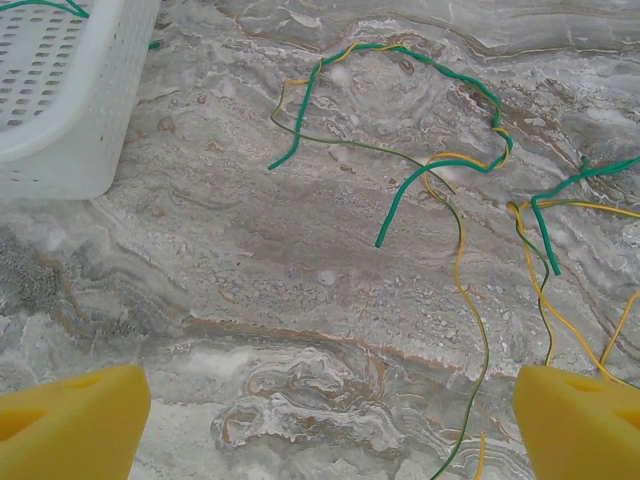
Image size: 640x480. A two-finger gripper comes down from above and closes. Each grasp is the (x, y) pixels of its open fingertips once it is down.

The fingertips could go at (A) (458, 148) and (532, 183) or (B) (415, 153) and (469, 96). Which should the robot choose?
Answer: A

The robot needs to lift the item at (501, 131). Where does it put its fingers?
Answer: [[483, 146], [520, 160]]

